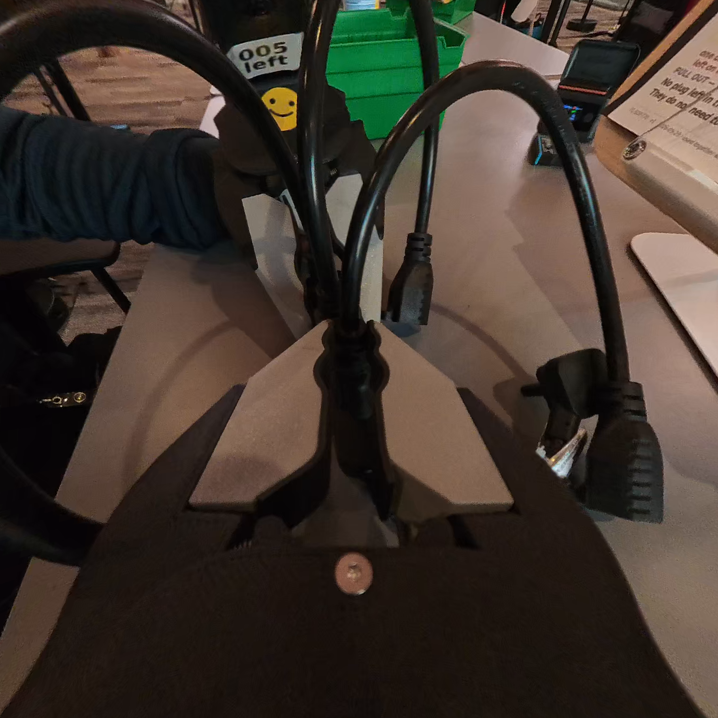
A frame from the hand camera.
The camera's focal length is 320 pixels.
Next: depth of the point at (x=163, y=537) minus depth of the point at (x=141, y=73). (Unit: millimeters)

about -3172 mm

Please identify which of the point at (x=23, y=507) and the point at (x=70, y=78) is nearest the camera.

the point at (x=23, y=507)

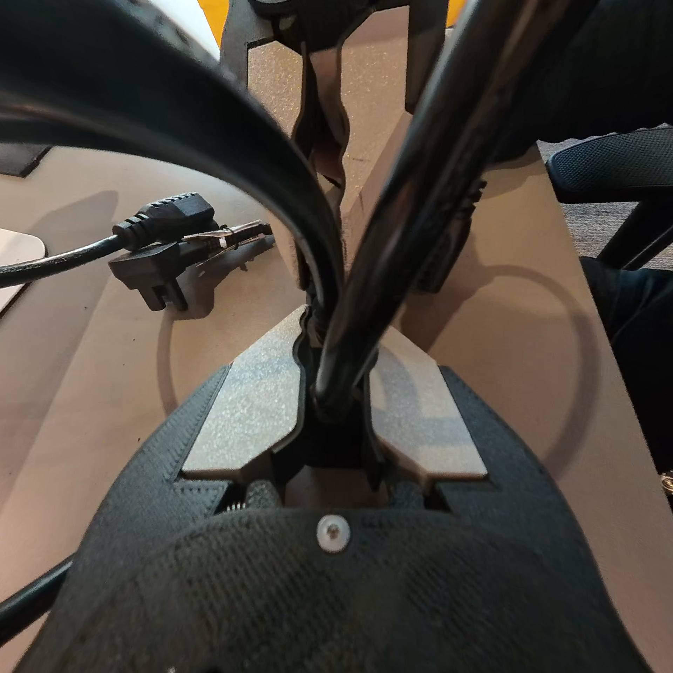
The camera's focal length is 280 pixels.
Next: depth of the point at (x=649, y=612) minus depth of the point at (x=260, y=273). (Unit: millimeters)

about -91 mm

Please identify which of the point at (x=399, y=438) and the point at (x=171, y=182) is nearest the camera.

the point at (x=399, y=438)

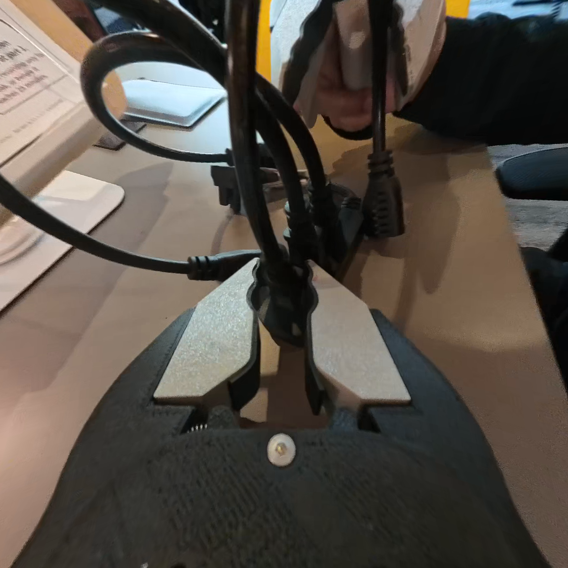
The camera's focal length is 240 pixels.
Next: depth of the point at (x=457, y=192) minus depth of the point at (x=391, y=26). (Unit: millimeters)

about 108 mm

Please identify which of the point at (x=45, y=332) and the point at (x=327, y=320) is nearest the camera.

the point at (x=327, y=320)

